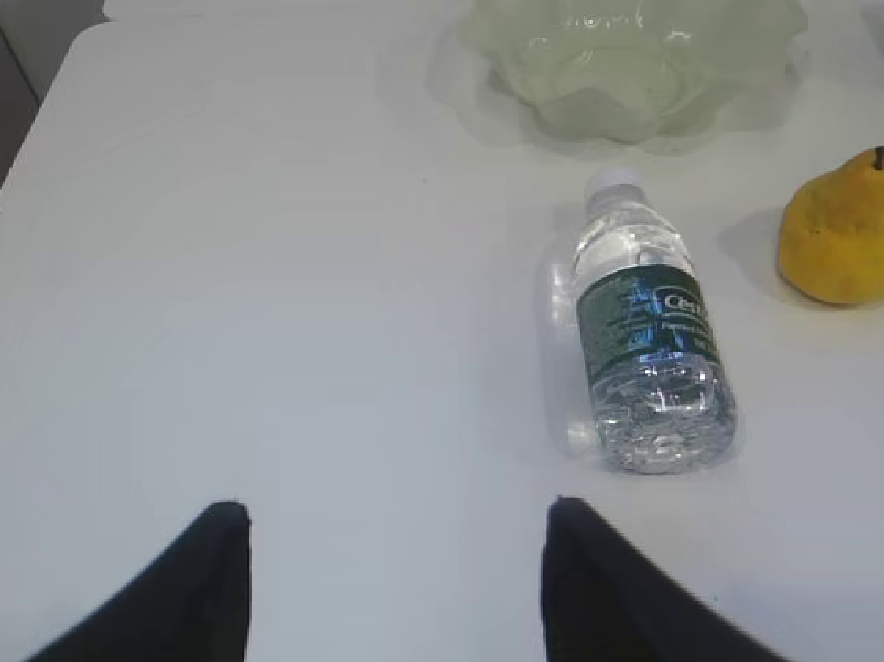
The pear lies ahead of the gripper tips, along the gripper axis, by 27.7 centimetres.
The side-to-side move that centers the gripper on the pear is 21.8 centimetres to the right.
